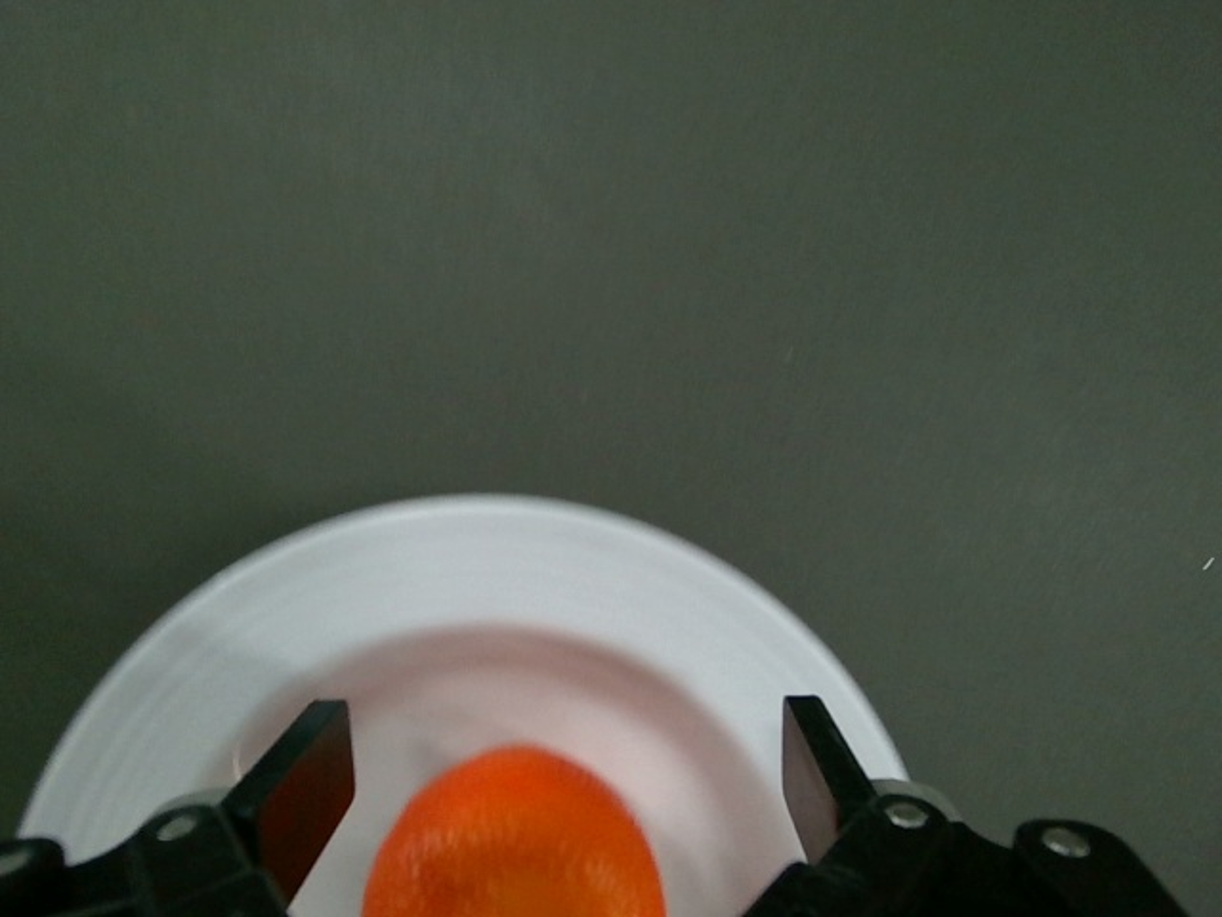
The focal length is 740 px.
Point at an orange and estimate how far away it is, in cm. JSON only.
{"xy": [510, 835], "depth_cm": 14.6}
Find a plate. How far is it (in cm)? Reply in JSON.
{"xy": [480, 554], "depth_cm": 17.7}
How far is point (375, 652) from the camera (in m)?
0.181
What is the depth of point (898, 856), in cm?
9.6
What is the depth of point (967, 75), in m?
0.218
